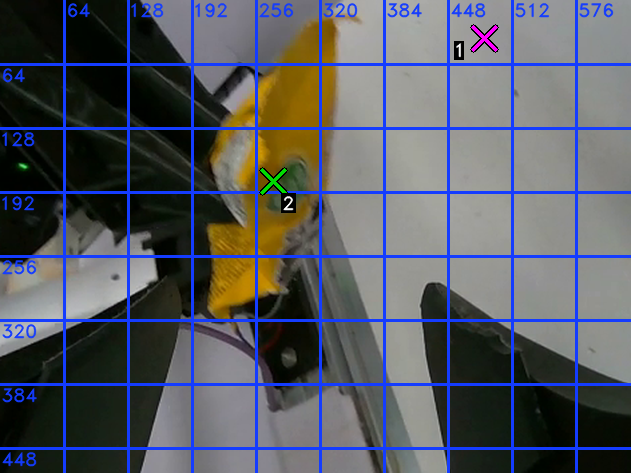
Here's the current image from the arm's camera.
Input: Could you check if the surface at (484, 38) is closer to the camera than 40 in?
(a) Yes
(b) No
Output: a
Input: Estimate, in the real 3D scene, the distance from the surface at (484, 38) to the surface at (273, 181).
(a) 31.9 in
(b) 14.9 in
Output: b
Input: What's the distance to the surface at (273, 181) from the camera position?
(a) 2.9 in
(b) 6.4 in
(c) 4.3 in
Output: b
